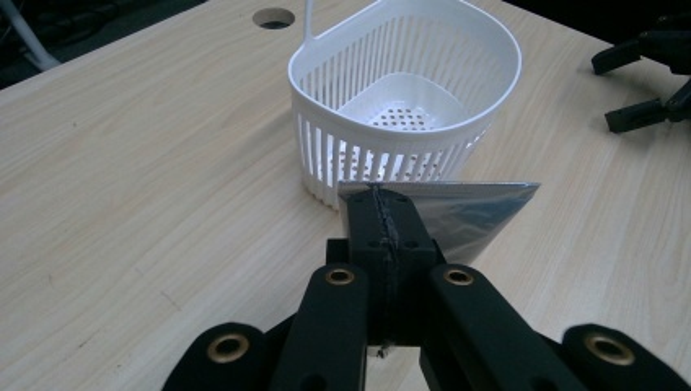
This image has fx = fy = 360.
**The surface at <450, 43> vs the surface at <90, 248>, which is nearer the lens?
A. the surface at <90, 248>
B. the surface at <450, 43>**
A

**Which sits further from the lens, the surface at <618, 75> or the surface at <258, 295>?
A. the surface at <258, 295>
B. the surface at <618, 75>**
B

**Tell me which of the surface at <30, 284> and the surface at <533, 139> sits nearer to the lens.
A. the surface at <533, 139>
B. the surface at <30, 284>**
B

**What distance separates the surface at <132, 336> from the camera?
A. 207 millimeters
B. 119 millimeters**
A

**If I drew a straight line from the surface at <533, 139> to the surface at <30, 284>, how long would it be?
A. 276 millimeters
B. 404 millimeters**
B

